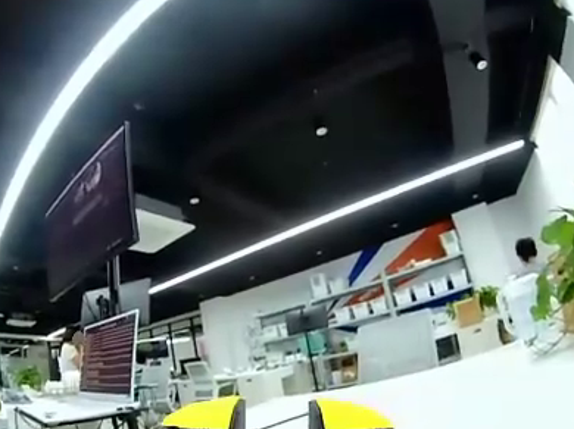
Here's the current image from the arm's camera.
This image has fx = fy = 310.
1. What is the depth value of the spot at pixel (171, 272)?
499.1cm
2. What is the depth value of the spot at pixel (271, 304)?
563.2cm
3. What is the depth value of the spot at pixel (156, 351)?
426.8cm
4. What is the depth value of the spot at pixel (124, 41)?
130.1cm
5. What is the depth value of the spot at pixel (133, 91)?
207.4cm
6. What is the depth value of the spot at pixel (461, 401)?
46.3cm
